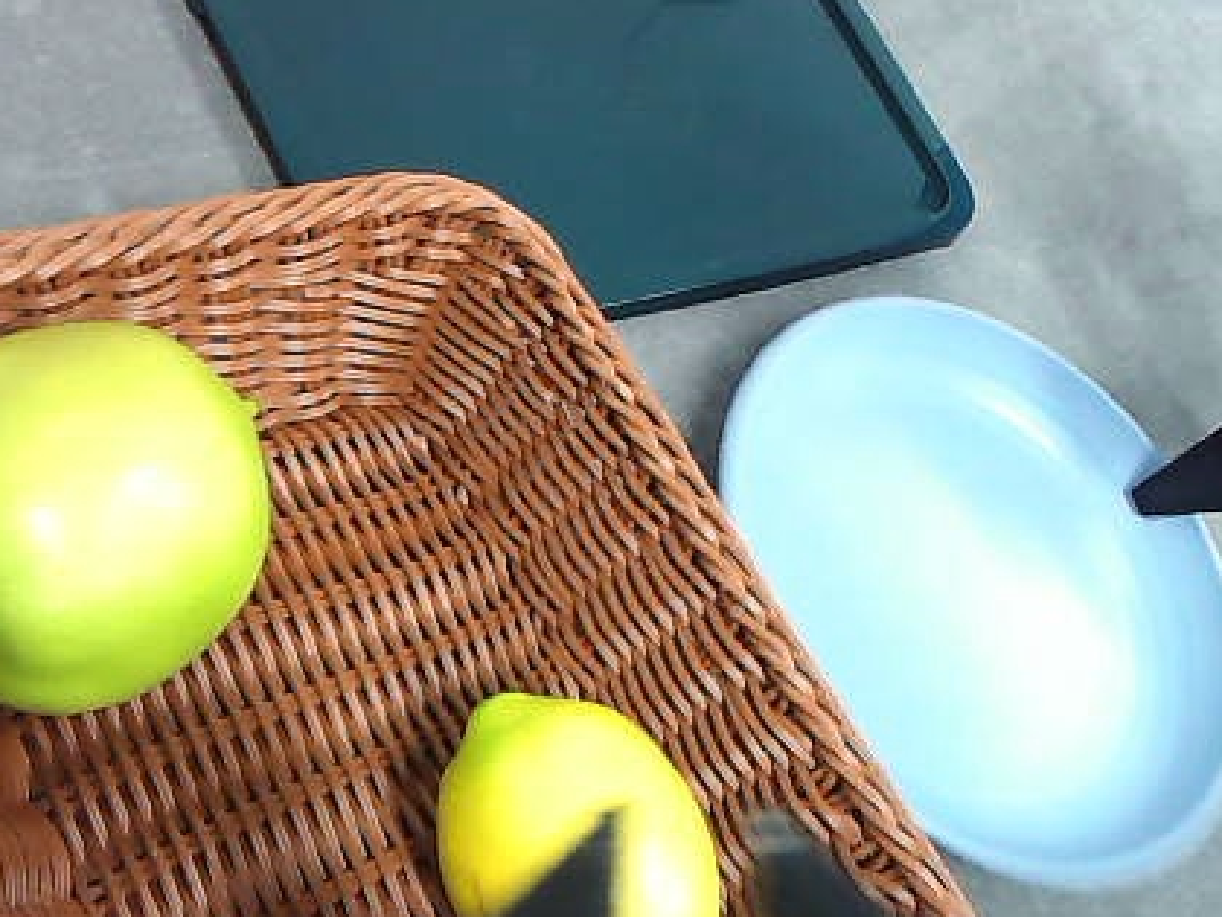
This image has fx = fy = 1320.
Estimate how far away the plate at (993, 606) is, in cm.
42.9
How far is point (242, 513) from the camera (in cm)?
27.3
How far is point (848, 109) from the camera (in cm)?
52.5
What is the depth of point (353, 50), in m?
0.427
